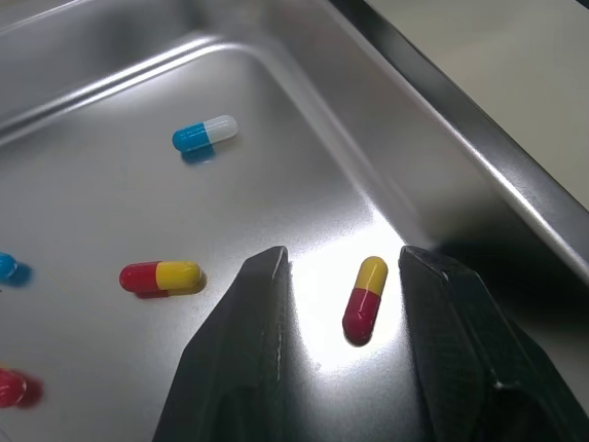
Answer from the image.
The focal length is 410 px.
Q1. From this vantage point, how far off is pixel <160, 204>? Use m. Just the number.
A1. 0.121

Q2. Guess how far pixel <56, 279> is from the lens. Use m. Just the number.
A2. 0.113

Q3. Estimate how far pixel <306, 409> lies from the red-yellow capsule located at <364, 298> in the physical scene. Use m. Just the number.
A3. 0.028

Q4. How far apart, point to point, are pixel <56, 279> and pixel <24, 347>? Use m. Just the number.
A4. 0.019

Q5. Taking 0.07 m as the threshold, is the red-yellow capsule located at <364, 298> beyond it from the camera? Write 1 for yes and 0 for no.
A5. 1

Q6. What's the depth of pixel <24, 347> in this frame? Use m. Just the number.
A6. 0.105

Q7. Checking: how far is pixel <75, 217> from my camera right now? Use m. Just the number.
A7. 0.122

